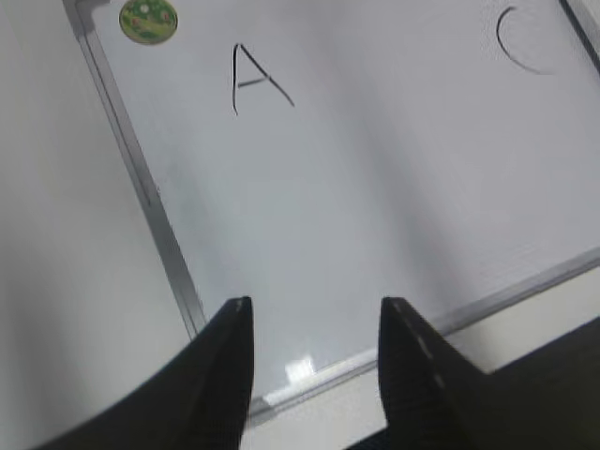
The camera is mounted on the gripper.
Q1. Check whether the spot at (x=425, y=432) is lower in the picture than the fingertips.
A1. yes

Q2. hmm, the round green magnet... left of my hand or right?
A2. left

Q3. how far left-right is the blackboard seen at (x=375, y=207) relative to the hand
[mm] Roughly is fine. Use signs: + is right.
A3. +72

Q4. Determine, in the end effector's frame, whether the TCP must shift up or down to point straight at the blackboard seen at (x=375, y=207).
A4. down

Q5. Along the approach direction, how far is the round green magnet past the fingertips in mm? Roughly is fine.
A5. 401

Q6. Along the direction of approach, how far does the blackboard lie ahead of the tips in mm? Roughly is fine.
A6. 339

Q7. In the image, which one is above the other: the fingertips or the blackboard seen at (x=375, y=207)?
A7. the blackboard seen at (x=375, y=207)

